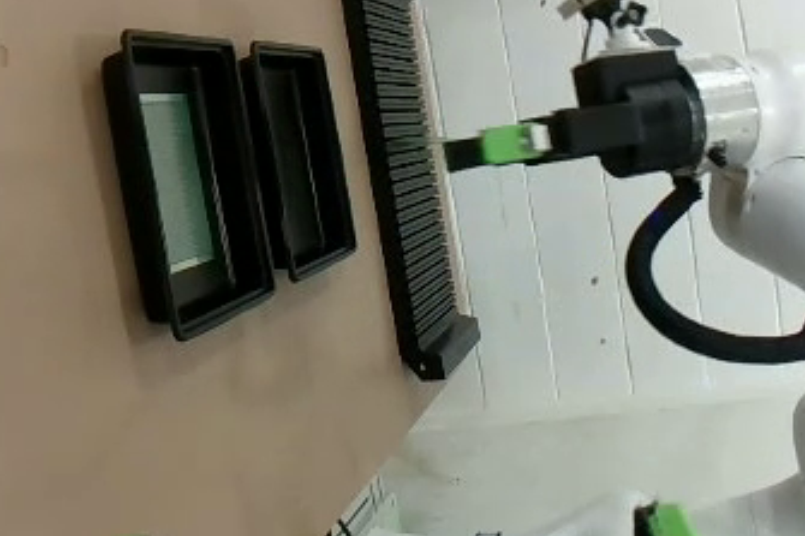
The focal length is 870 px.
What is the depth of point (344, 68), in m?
0.888
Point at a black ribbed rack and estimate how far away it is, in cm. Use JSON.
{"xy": [436, 337], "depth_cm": 101.4}
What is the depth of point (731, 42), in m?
1.934
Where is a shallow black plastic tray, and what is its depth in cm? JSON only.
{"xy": [183, 73], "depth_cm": 58.6}
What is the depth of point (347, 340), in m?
0.823
